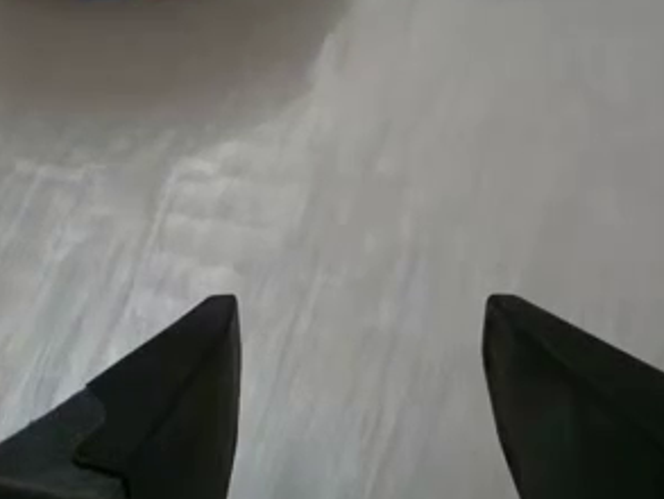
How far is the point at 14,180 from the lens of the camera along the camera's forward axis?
20.7 centimetres

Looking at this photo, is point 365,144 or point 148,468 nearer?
point 148,468

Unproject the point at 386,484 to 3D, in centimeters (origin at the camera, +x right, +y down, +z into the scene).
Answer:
(1.3, 5.7, 18.2)

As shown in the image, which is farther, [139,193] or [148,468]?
[139,193]

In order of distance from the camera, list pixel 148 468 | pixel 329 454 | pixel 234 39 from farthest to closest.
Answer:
pixel 234 39
pixel 329 454
pixel 148 468

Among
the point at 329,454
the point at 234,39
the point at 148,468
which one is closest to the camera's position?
the point at 148,468

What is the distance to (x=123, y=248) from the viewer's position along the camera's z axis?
0.660 ft

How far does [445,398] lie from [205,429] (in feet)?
0.40

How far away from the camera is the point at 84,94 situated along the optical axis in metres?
0.22

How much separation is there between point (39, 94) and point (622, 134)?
0.607ft

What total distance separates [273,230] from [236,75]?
0.06 m

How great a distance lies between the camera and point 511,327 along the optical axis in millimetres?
97

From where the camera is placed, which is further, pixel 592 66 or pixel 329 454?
pixel 592 66

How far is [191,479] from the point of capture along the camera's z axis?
0.254 ft

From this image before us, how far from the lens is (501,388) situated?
10.0 centimetres

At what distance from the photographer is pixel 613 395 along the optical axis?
0.248ft

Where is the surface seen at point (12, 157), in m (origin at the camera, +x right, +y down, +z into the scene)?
(-0.095, -0.027, 0.210)

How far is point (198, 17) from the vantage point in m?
0.24

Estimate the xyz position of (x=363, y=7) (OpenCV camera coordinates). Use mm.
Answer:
(11, -85, 255)

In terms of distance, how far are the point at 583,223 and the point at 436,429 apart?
0.08 meters

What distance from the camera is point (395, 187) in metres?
0.22

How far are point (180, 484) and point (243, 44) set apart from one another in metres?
0.19

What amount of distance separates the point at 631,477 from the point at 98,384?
0.174 feet
